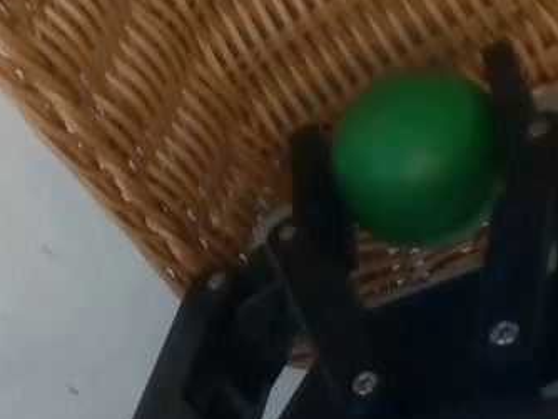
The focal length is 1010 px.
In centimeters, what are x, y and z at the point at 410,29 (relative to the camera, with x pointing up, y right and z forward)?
(5.2, 3.8, 29.6)

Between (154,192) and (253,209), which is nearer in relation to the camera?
(154,192)

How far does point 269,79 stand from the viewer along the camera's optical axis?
0.308m

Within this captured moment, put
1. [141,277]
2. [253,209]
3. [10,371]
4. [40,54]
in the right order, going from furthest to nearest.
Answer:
[10,371]
[141,277]
[253,209]
[40,54]

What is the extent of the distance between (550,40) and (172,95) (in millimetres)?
111

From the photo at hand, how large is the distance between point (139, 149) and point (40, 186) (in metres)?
0.081

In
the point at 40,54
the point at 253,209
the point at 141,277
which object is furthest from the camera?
the point at 141,277

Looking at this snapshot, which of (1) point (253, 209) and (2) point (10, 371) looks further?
(2) point (10, 371)

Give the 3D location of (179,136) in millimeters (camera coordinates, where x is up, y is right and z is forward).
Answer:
(21, -28, 293)

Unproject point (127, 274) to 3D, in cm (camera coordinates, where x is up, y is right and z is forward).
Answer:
(-2.4, -5.5, 36.8)

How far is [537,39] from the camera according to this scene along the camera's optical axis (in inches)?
11.69

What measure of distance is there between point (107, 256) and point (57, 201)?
0.027 meters

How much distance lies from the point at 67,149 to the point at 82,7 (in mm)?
38

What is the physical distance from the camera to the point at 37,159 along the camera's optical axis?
1.123ft

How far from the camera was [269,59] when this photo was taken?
0.303 m

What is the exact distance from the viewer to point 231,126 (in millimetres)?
311

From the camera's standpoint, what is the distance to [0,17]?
253 millimetres

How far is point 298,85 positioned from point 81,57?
70 mm

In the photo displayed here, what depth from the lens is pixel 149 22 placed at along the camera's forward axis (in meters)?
0.290

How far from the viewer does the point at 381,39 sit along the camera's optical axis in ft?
0.974

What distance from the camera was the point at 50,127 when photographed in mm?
265

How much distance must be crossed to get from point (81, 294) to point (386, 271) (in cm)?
12.4

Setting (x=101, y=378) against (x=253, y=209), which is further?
(x=101, y=378)
